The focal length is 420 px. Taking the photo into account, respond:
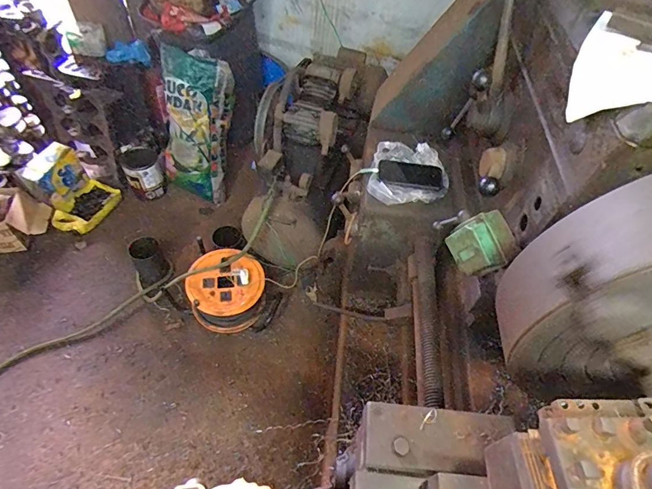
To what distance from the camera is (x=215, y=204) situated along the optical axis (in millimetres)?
1853

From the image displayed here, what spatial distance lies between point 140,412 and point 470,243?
1230 mm

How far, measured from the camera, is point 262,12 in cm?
186.4

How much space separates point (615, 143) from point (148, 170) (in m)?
1.659

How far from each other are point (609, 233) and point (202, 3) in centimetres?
173.7

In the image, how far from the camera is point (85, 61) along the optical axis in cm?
153.4

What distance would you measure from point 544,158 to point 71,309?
1619 mm

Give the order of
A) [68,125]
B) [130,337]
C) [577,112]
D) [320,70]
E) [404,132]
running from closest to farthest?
[577,112], [404,132], [320,70], [130,337], [68,125]

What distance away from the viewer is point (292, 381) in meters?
1.447

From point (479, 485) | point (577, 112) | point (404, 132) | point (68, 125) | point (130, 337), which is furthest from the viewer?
point (68, 125)

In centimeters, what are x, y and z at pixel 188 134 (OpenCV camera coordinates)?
(-55.2, -43.9, 169.6)

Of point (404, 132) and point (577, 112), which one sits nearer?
point (577, 112)

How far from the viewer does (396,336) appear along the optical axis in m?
1.165

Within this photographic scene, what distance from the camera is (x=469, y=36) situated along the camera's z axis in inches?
39.18

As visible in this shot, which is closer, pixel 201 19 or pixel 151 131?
pixel 201 19

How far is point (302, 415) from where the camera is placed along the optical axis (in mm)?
1369

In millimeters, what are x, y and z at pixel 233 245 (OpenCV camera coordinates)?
(-348, 6, 1579)

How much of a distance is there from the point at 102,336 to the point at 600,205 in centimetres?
156.1

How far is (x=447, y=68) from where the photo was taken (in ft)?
3.461

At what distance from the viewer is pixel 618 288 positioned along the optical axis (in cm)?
40.7

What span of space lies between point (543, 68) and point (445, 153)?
38.5cm

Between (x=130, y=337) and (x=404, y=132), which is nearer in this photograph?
(x=404, y=132)

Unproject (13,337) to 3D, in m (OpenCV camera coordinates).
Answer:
(-1.102, 0.330, 1.466)
